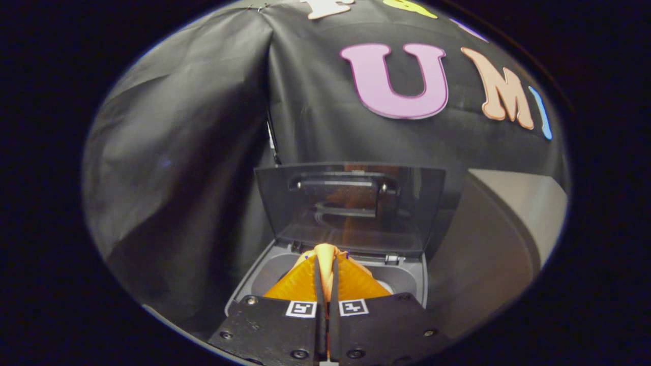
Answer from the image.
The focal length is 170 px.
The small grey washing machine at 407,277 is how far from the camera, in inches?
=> 10.3
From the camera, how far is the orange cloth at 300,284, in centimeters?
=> 8.6
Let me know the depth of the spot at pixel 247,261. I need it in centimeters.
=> 42.1
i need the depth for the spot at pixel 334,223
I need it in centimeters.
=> 30.7
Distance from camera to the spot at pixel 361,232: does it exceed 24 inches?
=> no
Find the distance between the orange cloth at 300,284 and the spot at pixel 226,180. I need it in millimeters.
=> 397
